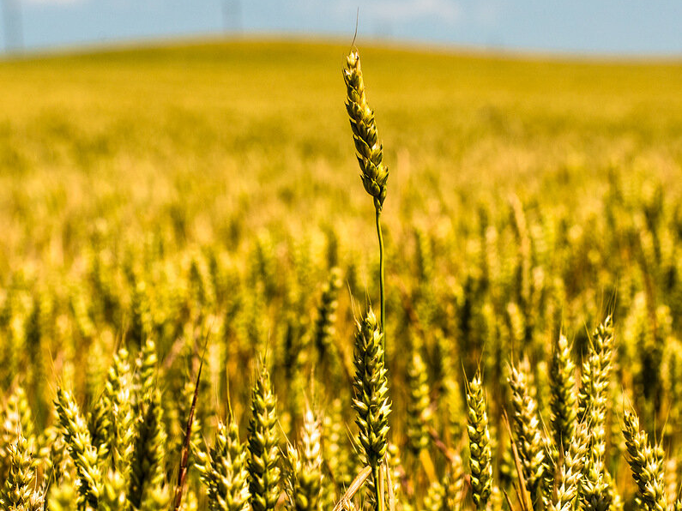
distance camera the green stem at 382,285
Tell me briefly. Roughly 47 cm.
